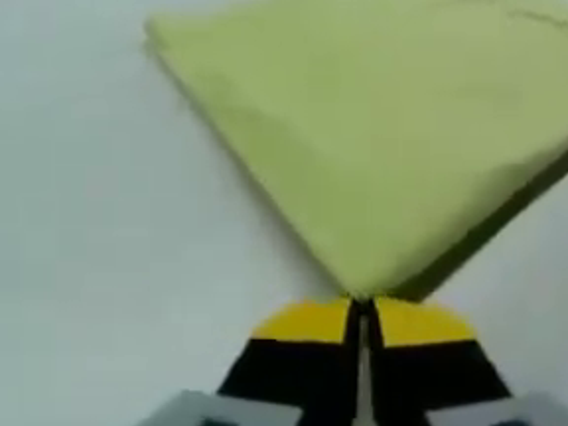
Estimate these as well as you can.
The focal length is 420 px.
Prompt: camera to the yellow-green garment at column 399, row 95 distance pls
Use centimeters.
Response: 20.3 cm

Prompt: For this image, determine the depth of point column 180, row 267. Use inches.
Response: 6.1 in

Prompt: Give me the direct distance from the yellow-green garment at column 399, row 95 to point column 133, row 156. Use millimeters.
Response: 137 mm

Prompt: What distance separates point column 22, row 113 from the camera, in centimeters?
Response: 20.3 cm

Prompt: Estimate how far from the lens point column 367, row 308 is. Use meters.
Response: 0.130 m

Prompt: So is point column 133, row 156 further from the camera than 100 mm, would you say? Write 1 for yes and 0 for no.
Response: 1

